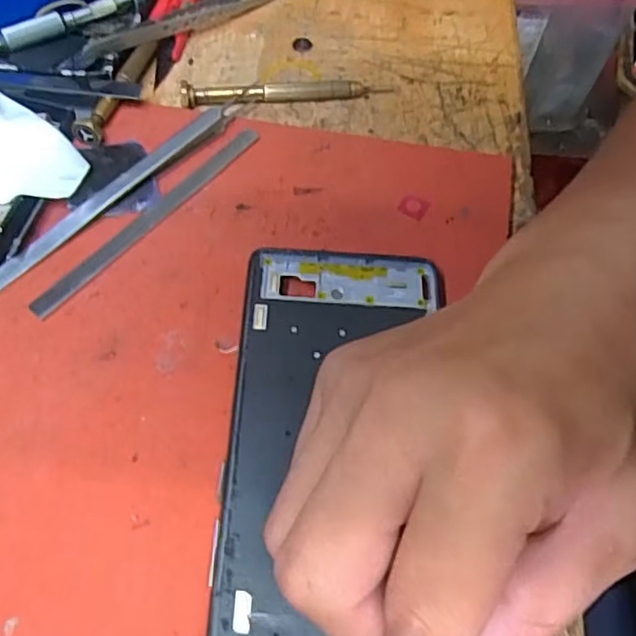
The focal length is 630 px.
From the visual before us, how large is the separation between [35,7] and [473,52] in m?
0.23

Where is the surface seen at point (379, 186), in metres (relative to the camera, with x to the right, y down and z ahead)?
(0.027, -0.058, 0.280)

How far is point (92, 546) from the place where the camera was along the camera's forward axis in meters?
0.20

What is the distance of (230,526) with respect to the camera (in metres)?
0.20

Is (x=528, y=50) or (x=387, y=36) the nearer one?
(x=387, y=36)

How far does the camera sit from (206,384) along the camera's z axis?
23.2 centimetres

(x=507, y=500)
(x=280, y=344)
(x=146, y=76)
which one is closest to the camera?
(x=507, y=500)

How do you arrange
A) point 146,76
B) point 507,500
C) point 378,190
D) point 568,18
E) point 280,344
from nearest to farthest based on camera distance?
point 507,500 → point 280,344 → point 378,190 → point 146,76 → point 568,18

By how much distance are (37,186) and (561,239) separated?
214 millimetres

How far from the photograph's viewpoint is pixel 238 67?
0.32 metres

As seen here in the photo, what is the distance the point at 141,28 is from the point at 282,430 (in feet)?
0.72

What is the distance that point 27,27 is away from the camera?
0.986 feet

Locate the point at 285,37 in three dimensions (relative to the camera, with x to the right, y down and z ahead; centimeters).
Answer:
(-1.8, -15.2, 33.3)

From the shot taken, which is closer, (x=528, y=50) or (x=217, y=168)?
(x=217, y=168)

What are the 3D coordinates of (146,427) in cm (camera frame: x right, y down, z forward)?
(-6.0, 3.9, 22.3)

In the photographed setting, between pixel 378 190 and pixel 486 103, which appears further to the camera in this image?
pixel 486 103

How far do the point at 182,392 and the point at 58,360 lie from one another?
0.05 m

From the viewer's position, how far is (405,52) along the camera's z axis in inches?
13.10

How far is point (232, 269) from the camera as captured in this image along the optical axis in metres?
0.26

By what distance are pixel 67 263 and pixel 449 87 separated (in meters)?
0.21

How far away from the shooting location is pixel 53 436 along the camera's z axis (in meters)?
0.22

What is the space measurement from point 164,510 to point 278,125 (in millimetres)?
180

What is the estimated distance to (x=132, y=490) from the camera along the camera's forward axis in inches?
8.36
